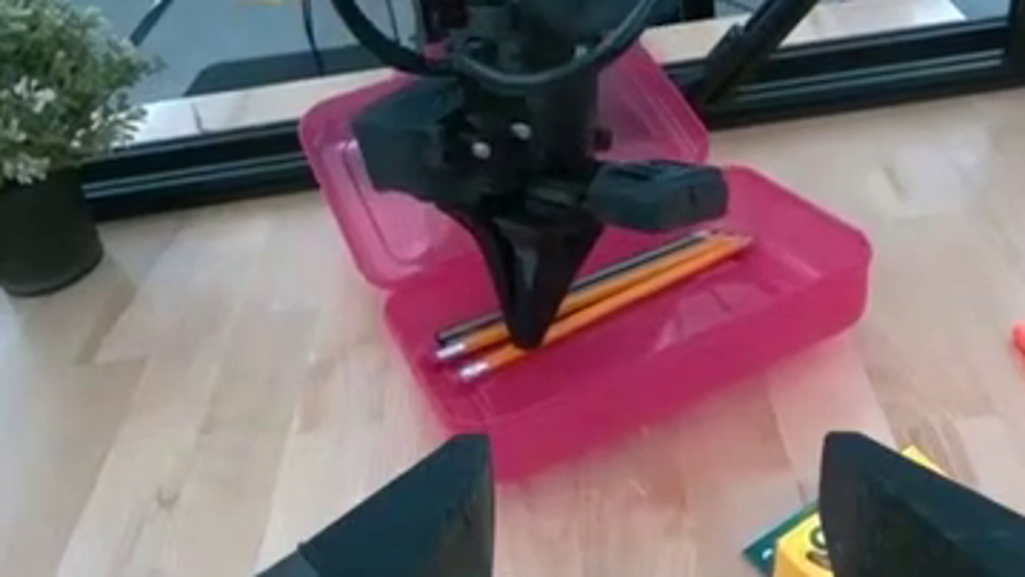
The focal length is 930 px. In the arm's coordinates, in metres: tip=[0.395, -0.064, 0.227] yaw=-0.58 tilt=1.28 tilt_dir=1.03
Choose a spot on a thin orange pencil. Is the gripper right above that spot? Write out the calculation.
Thin orange pencil: pixel (612, 284)
Where the gripper would land: below the image
Offset right in the image: about -0.018 m
Offset up in the image: about 0.324 m
Image right, in the arm's axes = (cos(yaw), sin(yaw)) = (cos(-0.58), sin(-0.58)) = (0.836, -0.548)
Image up, in the arm's axes = (-sin(yaw), cos(yaw)) = (0.548, 0.836)
Move = offset right * image right + offset up * image up = -0.018 * (0.836, -0.548) + 0.324 * (0.548, 0.836) = (0.163, 0.281) m
Target = tip + move = (0.395, -0.064) + (0.163, 0.281) = (0.558, 0.217) m
Length of the move = sqrt(0.163^2 + 0.281^2) = 0.325 m
Lined up (within 0.02 m)? 0.325 >= 0.02, so no
